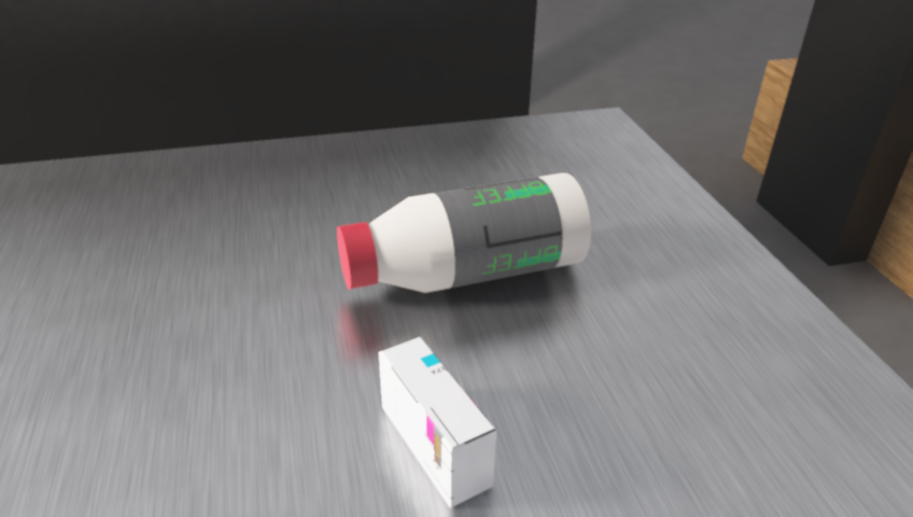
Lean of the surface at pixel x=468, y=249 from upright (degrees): 20
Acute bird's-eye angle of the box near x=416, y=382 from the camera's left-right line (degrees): 60
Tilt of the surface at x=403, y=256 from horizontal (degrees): 70
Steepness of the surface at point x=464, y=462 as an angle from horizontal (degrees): 90
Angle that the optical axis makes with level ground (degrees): 35
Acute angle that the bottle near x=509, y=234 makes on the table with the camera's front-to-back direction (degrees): 71
